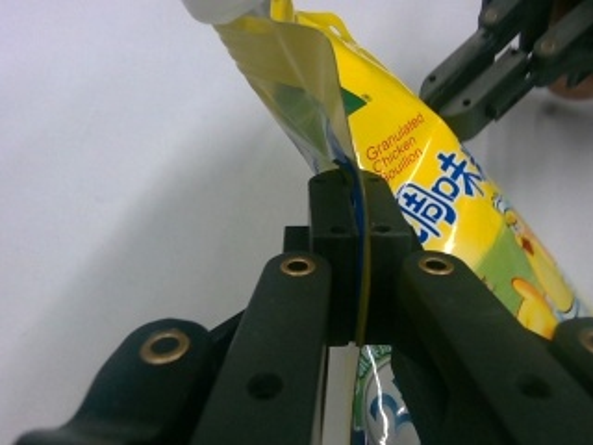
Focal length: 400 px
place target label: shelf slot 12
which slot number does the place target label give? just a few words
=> Slot 12
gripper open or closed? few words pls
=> Closed, pinching something thin
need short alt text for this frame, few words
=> Dark gripper holding yellow chicken bouillon bag
Give me the range from the camera to the pouch at pixel x=427, y=177. I need it in inches.
=> 4.5 inches
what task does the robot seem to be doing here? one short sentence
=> It seems to be gripping and handling a packet by its edge.
